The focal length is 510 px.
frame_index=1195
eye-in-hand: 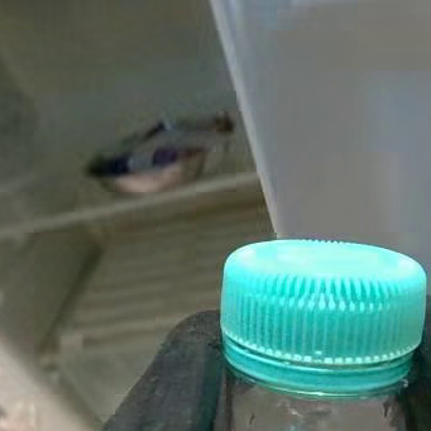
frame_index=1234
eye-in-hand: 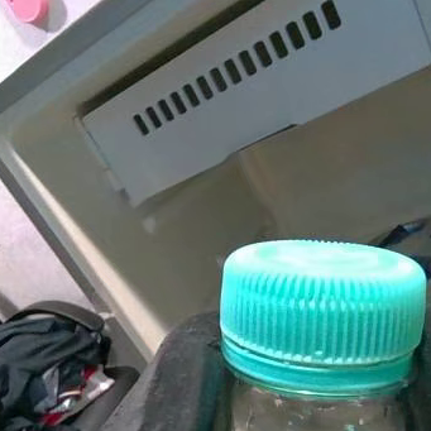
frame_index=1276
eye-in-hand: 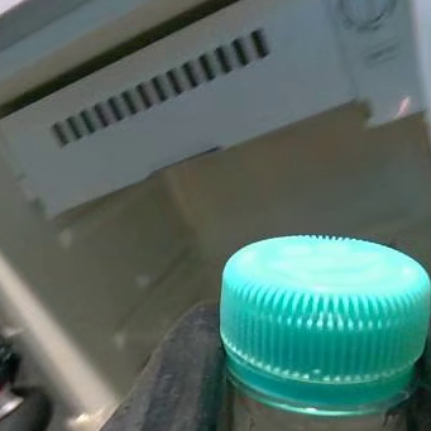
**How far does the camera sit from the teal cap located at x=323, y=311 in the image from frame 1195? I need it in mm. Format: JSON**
{"result_mm": 65}

